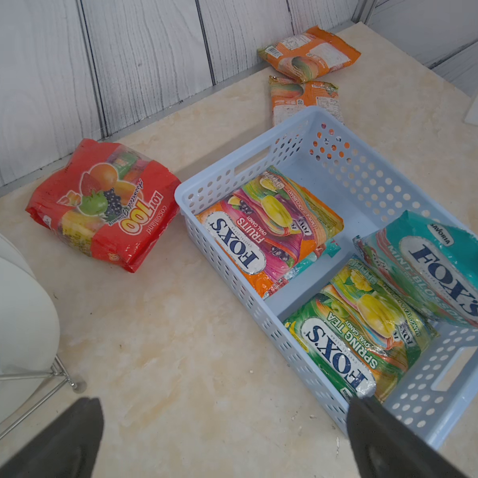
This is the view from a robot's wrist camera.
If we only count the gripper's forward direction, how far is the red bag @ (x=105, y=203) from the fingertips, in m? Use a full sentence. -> The forward distance from the fingertips along the gripper's axis to the red bag @ (x=105, y=203) is 0.261 m.
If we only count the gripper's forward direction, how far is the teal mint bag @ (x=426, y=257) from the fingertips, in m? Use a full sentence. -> The forward distance from the fingertips along the gripper's axis to the teal mint bag @ (x=426, y=257) is 0.145 m.
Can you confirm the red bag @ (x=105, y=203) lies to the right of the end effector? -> No.
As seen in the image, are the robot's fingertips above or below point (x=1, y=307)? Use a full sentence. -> The robot's fingertips appear below point (x=1, y=307) in the image.
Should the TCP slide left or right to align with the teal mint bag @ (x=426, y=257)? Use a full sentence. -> The teal mint bag @ (x=426, y=257) is positioned to the gripper's right.
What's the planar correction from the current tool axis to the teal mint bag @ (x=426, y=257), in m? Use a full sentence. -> In the gripper frame, pointing the fingers straight at the teal mint bag @ (x=426, y=257) calls for a shift of 0.185 m to the right and 0.023 m down.
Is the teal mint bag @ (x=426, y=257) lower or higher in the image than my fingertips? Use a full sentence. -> In the image, the teal mint bag @ (x=426, y=257) appears higher than the fingertips.
